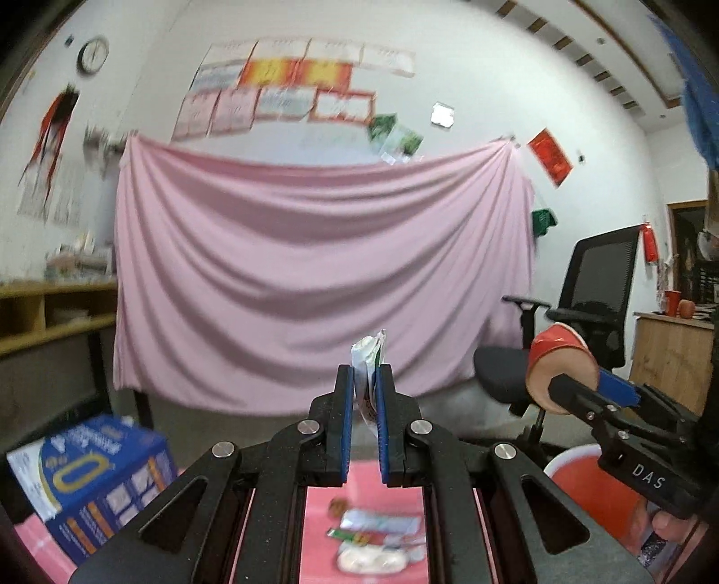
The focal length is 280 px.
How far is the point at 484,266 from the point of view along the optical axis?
3.578 ft

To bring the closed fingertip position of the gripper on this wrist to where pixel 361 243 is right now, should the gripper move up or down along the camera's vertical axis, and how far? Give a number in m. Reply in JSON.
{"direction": "up", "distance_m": 0.257}

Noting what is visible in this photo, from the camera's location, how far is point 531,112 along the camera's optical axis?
1177mm

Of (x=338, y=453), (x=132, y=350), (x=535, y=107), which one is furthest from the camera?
(x=535, y=107)

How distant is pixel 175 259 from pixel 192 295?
154 mm

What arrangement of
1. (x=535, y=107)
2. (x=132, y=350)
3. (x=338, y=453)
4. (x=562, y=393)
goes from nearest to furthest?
(x=338, y=453) → (x=562, y=393) → (x=132, y=350) → (x=535, y=107)

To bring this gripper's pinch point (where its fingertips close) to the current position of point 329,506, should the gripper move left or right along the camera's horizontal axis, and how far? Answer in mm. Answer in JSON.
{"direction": "left", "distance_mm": 35}

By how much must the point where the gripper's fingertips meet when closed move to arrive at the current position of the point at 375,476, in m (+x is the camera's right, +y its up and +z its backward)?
(0.018, -0.183, -0.168)

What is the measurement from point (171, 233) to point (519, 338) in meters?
1.498

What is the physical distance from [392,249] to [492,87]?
1.264 metres

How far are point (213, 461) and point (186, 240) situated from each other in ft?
3.377

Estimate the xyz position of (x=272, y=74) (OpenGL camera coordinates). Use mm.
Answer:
(-419, 1084, -918)

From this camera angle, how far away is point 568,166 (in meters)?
1.245

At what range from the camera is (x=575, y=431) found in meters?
1.027

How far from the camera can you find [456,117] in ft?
3.574

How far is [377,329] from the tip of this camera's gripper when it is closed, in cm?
89.6

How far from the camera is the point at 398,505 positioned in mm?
244

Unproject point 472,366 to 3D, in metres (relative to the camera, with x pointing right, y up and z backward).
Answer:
(0.473, -0.268, -1.093)

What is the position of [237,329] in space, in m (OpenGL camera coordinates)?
(-0.442, -0.090, -0.908)

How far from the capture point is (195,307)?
0.864m

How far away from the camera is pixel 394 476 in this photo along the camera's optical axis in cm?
6.3

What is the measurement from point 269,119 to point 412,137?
634 millimetres

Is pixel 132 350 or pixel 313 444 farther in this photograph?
pixel 132 350

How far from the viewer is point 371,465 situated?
324mm

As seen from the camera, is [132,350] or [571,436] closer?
[132,350]

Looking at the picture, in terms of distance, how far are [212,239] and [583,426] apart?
2002mm

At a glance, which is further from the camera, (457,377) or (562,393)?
(457,377)
